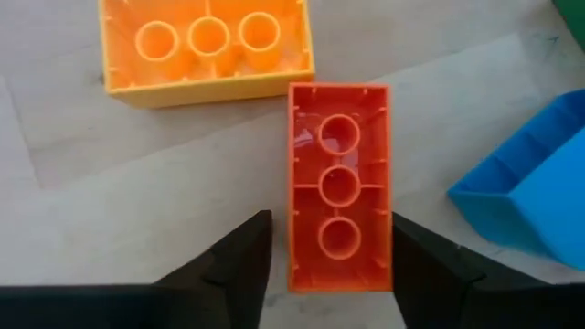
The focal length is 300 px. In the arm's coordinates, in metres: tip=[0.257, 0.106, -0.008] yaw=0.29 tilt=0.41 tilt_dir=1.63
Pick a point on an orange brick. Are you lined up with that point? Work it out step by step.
Orange brick: pixel (339, 210)
Going straight down, the gripper lands at: (322, 219)
Gap right in the image ≈ 0.001 m
Gap up in the image ≈ 0.006 m
Image right, in the arm's axes = (cos(yaw), sin(yaw)) = (cos(0.29), sin(0.29)) = (0.958, 0.286)
Image up, in the arm's axes = (-sin(yaw), cos(yaw)) = (-0.286, 0.958)
Move = gap right × image right + gap up × image up = 0.001 × (0.958, 0.286) + 0.006 × (-0.286, 0.958) = (-0.001, 0.006) m
Target = tip + move = (0.257, 0.106) + (-0.001, 0.006) = (0.256, 0.112) m
Distance to move = √((-0.001)² + 0.006²) = 0.006 m
Lined up (within 0.02 m)? 0.006 < 0.02, so yes
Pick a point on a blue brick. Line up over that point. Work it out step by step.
Blue brick: pixel (530, 196)
Going straight down, the gripper lands at: (322, 219)
Gap right in the image ≈ 0.055 m
Gap up in the image ≈ 0.010 m
Image right, in the arm's axes = (cos(yaw), sin(yaw)) = (cos(0.29), sin(0.29)) = (0.958, 0.286)
Image up, in the arm's axes = (-sin(yaw), cos(yaw)) = (-0.286, 0.958)
Move = gap right × image right + gap up × image up = 0.055 × (0.958, 0.286) + 0.010 × (-0.286, 0.958) = (0.050, 0.025) m
Target = tip + move = (0.257, 0.106) + (0.050, 0.025) = (0.307, 0.131) m
Distance to move = √(0.050² + 0.025²) = 0.056 m
Lined up already (within 0.02 m)? 0.056 ≥ 0.02, so no
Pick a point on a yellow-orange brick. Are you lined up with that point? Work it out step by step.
Yellow-orange brick: pixel (208, 46)
Going straight down, the gripper lands at: (322, 219)
Gap right in the image ≈ -0.039 m
Gap up in the image ≈ 0.055 m
Image right, in the arm's axes = (cos(yaw), sin(yaw)) = (cos(0.29), sin(0.29)) = (0.958, 0.286)
Image up, in the arm's axes = (-sin(yaw), cos(yaw)) = (-0.286, 0.958)
Move = gap right × image right + gap up × image up = -0.039 × (0.958, 0.286) + 0.055 × (-0.286, 0.958) = (-0.053, 0.042) m
Target = tip + move = (0.257, 0.106) + (-0.053, 0.042) = (0.204, 0.148) m
Distance to move = √((-0.053)² + 0.042²) = 0.068 m
Lined up (within 0.02 m)? 0.068 ≥ 0.02, so no
